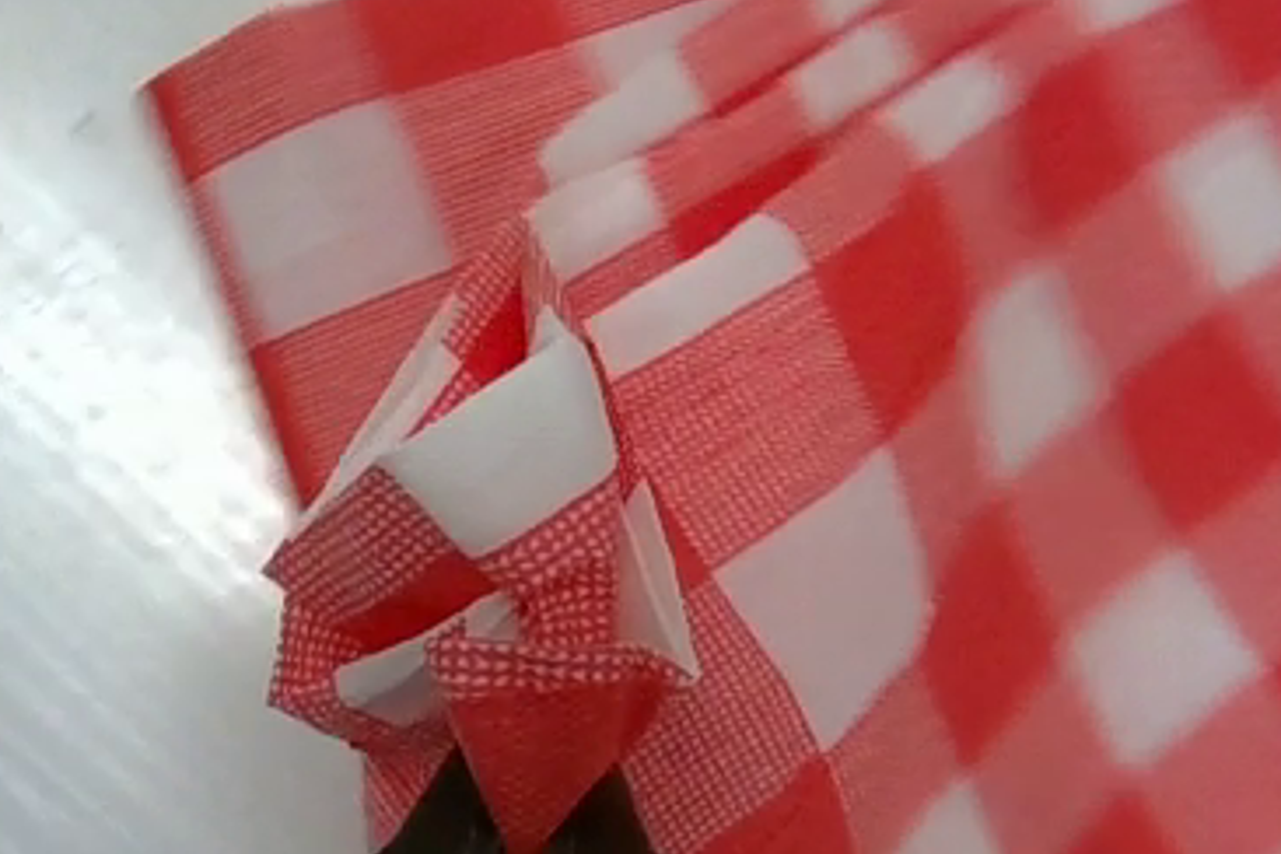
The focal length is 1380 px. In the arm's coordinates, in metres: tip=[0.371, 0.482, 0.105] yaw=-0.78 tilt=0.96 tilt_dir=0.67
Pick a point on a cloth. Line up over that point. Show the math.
Cloth: at (978, 351)
Where the gripper would land: (488, 739)
Gap right in the picture ≈ 0.080 m
Gap up in the picture ≈ 0.063 m
Picture right, in the arm's axes = (cos(yaw), sin(yaw)) = (cos(-0.78), sin(-0.78)) = (0.711, -0.703)
Picture up, in the arm's axes = (-sin(yaw), cos(yaw)) = (0.703, 0.711)
Move = gap right × picture right + gap up × picture up = 0.080 × (0.711, -0.703) + 0.063 × (0.703, 0.711) = (0.101, -0.011) m
New position = tip + move = (0.371, 0.482) + (0.101, -0.011) = (0.472, 0.471) m
Distance to move = √(0.101² + (-0.011)²) = 0.102 m
Lined up already (within 0.02 m)? 0.102 ≥ 0.02, so no
